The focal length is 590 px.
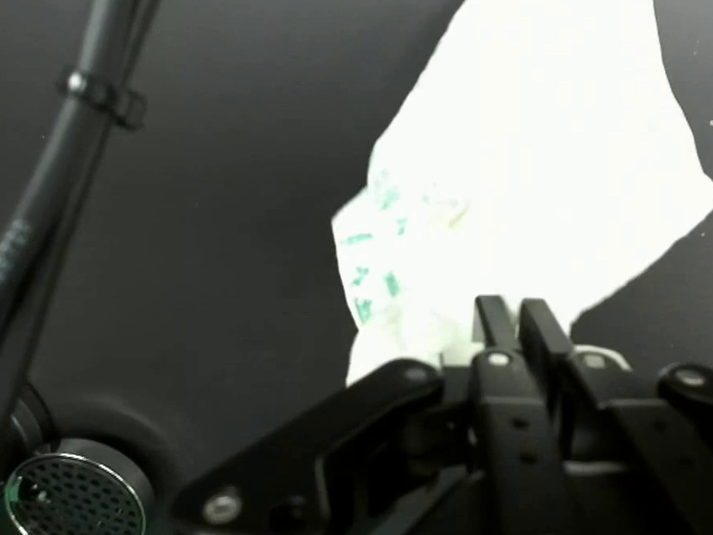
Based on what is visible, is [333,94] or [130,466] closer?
[333,94]

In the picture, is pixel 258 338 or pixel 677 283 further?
pixel 258 338

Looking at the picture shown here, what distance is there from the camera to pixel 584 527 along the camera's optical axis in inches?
2.79

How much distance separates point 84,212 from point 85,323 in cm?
7.3

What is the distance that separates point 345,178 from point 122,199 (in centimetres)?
12.7

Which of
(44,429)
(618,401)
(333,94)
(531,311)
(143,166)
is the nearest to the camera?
(618,401)

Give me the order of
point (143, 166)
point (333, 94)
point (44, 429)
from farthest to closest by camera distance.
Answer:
point (44, 429) > point (143, 166) > point (333, 94)

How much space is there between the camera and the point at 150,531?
8.0 centimetres

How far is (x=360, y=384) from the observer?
0.386ft

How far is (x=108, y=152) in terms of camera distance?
0.333 metres

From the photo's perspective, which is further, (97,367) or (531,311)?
(97,367)

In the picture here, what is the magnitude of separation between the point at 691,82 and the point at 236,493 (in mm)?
290

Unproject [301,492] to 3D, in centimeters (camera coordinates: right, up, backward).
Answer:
(-0.8, -3.4, -8.9)

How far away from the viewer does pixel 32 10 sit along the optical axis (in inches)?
12.17

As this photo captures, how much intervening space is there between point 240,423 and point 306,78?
222 mm

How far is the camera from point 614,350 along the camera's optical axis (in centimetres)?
33.7

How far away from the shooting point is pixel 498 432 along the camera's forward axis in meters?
0.093

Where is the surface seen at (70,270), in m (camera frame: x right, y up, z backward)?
(-0.168, -0.002, -0.364)

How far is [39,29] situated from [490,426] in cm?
31.9

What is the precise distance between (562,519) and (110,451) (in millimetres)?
373

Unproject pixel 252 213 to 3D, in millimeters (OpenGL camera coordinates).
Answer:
(-57, 30, -335)

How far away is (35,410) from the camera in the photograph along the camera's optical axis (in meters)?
0.403

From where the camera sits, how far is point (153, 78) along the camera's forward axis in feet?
1.029
